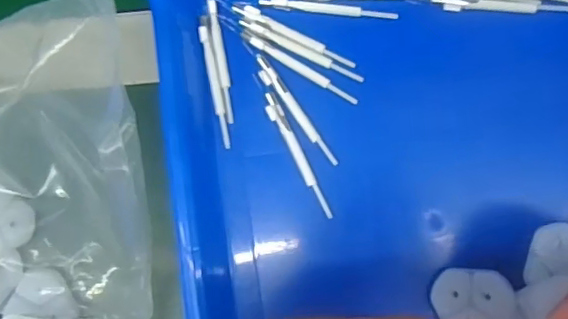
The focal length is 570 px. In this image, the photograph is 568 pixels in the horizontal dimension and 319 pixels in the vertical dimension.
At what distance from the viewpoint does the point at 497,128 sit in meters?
0.30

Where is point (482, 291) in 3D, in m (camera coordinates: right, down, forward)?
(0.093, 0.062, 0.268)

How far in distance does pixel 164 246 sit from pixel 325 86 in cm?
11.6

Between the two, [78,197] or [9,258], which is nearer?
[78,197]

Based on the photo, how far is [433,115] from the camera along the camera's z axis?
30.0 centimetres

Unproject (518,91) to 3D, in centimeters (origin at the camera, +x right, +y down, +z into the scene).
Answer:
(12.3, -3.6, 29.6)

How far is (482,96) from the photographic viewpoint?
29.8cm

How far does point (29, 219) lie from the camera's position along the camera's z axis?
0.995 ft

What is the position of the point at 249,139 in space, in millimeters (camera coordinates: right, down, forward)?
(-18, -11, 303)

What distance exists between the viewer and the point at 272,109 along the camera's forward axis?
293 mm

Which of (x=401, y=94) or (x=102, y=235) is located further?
(x=401, y=94)

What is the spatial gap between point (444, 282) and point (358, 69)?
11.5cm

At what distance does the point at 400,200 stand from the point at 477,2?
0.11 meters

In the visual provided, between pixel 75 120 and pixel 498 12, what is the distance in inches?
8.35

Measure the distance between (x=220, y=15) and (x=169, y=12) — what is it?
0.091 ft

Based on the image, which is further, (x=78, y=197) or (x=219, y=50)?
(x=219, y=50)

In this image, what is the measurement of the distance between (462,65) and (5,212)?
248 mm

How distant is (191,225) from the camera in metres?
0.27

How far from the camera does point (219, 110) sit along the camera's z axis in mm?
296

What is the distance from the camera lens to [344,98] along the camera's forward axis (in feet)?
0.97

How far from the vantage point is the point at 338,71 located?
0.964 feet
